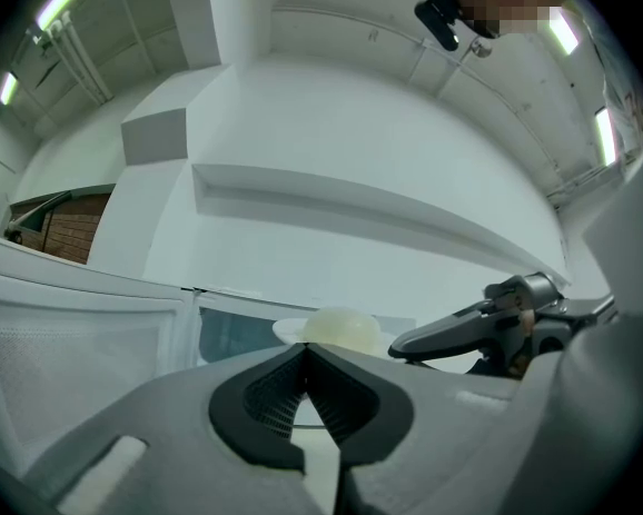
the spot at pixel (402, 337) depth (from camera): 5.0 inches
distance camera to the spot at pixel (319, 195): 28.6 inches
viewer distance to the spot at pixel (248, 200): 27.5 inches
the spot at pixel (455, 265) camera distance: 32.6 inches
